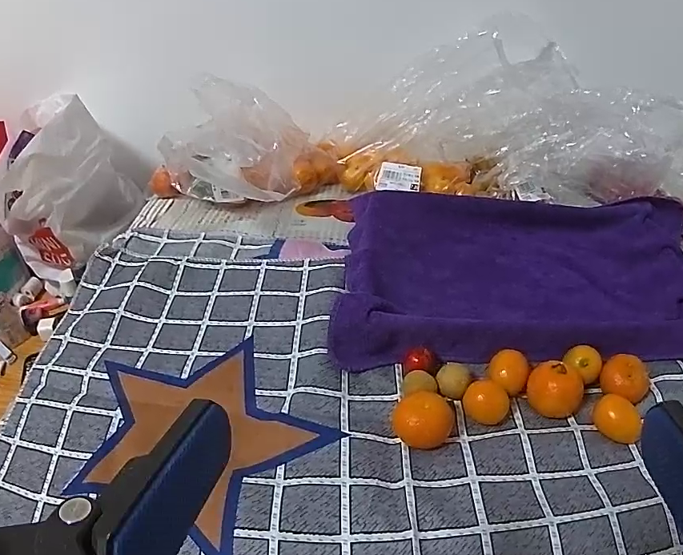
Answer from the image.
Input: distance from camera to the surface at [323, 487]?
[A] 17.6 centimetres [B] 10.8 centimetres [C] 28.8 centimetres
Output: [C] 28.8 centimetres
Input: distance from camera to the surface at [637, 213]?
[A] 4.8 centimetres [B] 10.5 centimetres [C] 49.5 centimetres [D] 22.8 centimetres
Output: [C] 49.5 centimetres
Input: distance from camera to the surface at [460, 326]?
[A] 36.5 centimetres [B] 69.6 centimetres
Output: [A] 36.5 centimetres
Input: distance from camera to the surface at [49, 117]?
[A] 115.4 centimetres [B] 62.2 centimetres
Output: [B] 62.2 centimetres
Input: distance from camera to the surface at [107, 529]?
[A] 10.5 centimetres [B] 6.8 centimetres
Output: [B] 6.8 centimetres
Input: distance from camera to the surface at [477, 178]?
[A] 99.2 centimetres [B] 58.2 centimetres
Output: [B] 58.2 centimetres
Input: How far does the surface at [307, 297] lie from the point of view of this shot?
[A] 44.1 centimetres [B] 30.0 centimetres
Output: [A] 44.1 centimetres
Input: Give an estimate of the distance between the surface at [323, 487] and the surface at [307, 297].
[A] 9.1 centimetres [B] 19.1 centimetres [C] 4.3 centimetres
Output: [B] 19.1 centimetres
